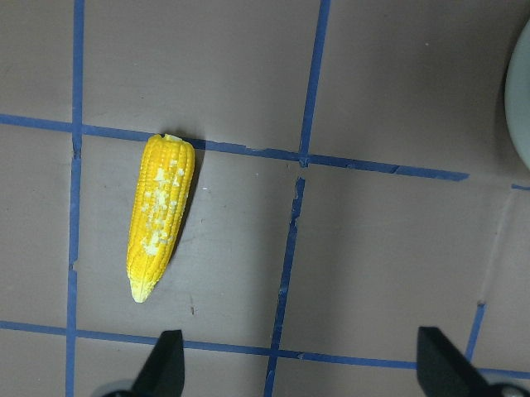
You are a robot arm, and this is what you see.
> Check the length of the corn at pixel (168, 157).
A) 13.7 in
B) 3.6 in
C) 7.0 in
C
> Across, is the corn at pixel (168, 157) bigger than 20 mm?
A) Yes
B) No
A
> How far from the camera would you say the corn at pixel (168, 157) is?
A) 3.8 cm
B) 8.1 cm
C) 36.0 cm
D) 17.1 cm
C
